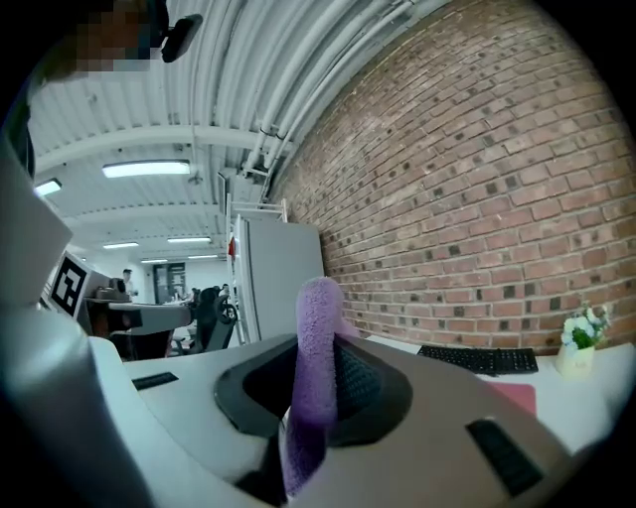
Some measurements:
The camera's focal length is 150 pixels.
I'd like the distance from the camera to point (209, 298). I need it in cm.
143.8 cm

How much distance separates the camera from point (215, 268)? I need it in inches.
166.4 in

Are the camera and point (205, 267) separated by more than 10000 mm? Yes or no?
No

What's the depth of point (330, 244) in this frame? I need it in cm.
108.8 cm

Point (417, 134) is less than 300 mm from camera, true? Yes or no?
No

